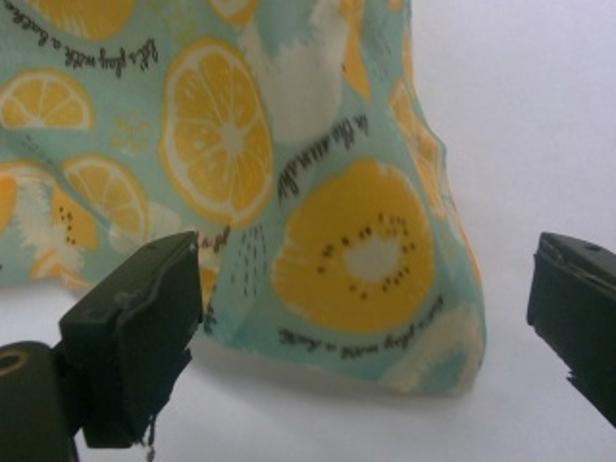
| the spot at pixel column 168, row 310 depth value (centimetres) | 7.9 |
| depth to the spot at pixel column 287, row 391 (centimetres) | 16.2 |
| 3D distance between the spot at pixel column 189, row 179 and the spot at pixel column 287, row 391 (centimetres) | 8.8 |
| depth of the spot at pixel column 164, row 241 (centimetres) | 9.1 |
| farther one between the spot at pixel column 139, row 422 and the spot at pixel column 189, row 179 | spot at pixel column 189, row 179 |
